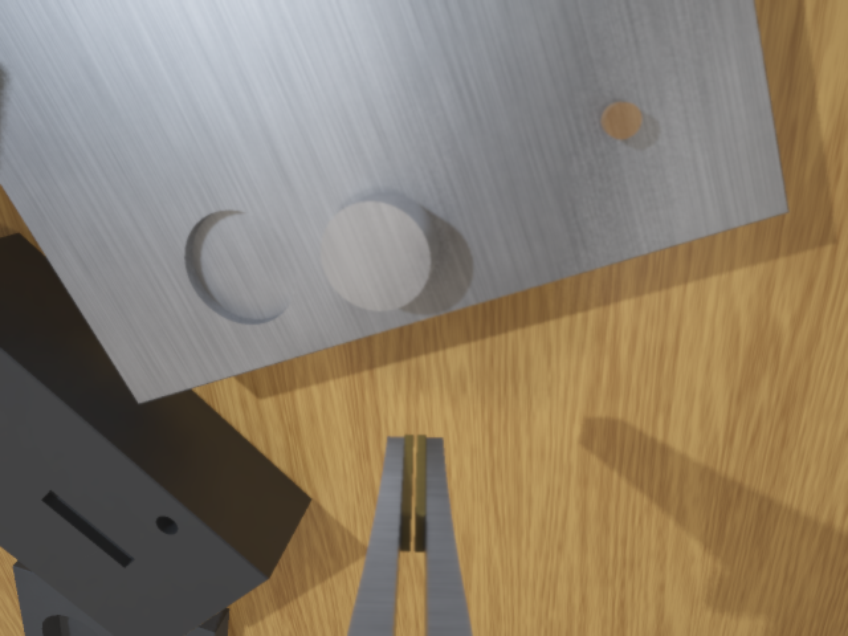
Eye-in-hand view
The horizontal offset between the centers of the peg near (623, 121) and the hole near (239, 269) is 10 cm.
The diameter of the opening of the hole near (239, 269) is 3 cm.
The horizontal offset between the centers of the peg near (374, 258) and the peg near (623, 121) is 6 cm.
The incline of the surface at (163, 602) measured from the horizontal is 0°.
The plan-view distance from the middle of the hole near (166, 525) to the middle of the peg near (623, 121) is 19 cm.
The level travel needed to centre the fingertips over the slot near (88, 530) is 15 cm.
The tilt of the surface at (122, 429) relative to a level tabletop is 90°.
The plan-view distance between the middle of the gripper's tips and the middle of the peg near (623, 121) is 8 cm.
